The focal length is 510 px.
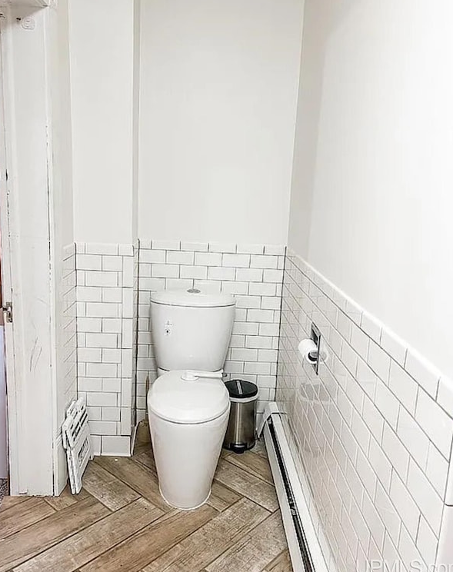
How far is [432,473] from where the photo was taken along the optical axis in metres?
0.98

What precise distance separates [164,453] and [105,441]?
1.84 ft

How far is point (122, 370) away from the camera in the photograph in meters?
2.46

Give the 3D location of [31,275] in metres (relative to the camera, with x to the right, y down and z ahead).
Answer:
(-0.77, -0.04, 2.01)

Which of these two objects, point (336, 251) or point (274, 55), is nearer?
point (336, 251)

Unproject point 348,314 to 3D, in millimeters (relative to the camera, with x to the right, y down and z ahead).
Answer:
(361, 83, 1518)

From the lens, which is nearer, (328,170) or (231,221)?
(328,170)

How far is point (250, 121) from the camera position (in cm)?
250

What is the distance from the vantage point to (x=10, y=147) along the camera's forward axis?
1909 millimetres

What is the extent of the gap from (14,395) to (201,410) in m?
0.77

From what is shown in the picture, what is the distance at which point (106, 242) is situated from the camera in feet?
7.67

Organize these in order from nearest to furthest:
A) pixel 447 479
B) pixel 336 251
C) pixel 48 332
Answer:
pixel 447 479, pixel 336 251, pixel 48 332

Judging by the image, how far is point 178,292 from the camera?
8.22 ft

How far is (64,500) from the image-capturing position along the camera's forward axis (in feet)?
7.21

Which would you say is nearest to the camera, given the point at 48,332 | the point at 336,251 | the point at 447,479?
the point at 447,479

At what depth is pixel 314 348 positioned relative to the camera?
1844mm

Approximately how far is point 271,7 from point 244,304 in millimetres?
1449

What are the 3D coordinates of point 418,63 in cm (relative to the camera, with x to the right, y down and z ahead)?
(42, -49, 111)

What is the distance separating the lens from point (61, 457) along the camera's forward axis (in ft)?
7.29

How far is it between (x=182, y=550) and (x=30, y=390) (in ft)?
2.85

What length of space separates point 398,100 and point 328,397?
96cm

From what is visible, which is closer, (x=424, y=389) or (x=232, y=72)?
(x=424, y=389)

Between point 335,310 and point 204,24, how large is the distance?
1574 mm
